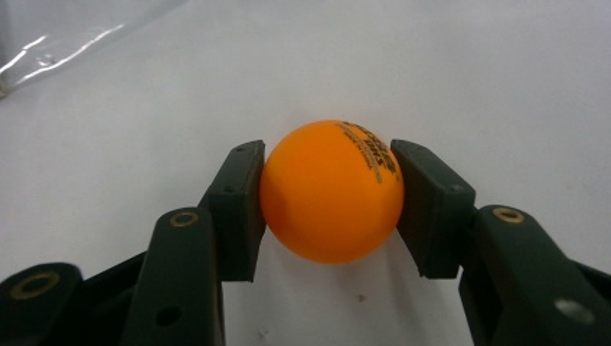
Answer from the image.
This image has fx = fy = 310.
Q1. How wide is the orange ping-pong ball from the gripper's point of view in centimetres? Don't use digits.
A1. Four centimetres.

Q2. How far back from the lens is the orange ping-pong ball in centimetres? Don't use digits.
A2. Eight centimetres.

